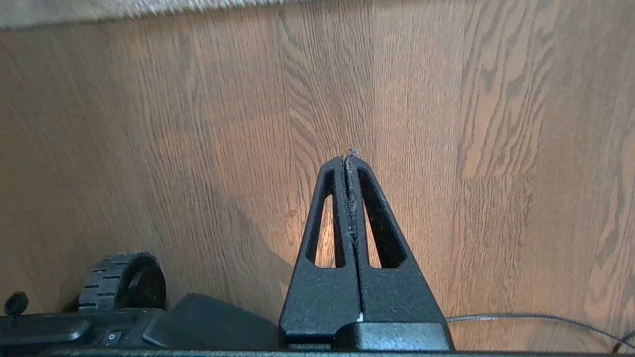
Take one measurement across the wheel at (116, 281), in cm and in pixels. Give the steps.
True size ≈ 11.6 cm
Edge pixels: (85, 283), (164, 280)
Apparent size = √((164 − 85)² + (283 − 280)²) = 79 px
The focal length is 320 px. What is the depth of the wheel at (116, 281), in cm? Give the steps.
Distance from the camera = focal length × true size / apparent size = 320 × 11.6 / 79 = 47.0 cm
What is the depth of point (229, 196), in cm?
51.9
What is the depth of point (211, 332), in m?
0.470
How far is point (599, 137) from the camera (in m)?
0.479
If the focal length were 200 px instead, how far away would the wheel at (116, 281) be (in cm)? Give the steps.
Distance from the camera = focal length × true size / apparent size = 200 × 11.6 / 79 = 29.4 cm
